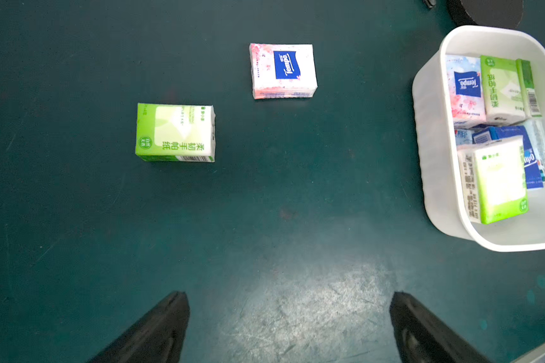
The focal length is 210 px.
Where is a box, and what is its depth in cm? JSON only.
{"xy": [427, 164], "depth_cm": 26.8}
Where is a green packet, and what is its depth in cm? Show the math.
Location: (175, 132)
Endpoints: (136, 131), (214, 134)
Apparent span = sqrt((214 - 136)^2 + (134 - 131)^2) = 78 px
Physical span ≈ 7.4 cm
Depth = focal length * physical span / apparent span = 210 * 7.4 / 78 = 19.9 cm
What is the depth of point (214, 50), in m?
0.260
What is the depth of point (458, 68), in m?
0.246
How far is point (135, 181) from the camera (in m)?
0.229
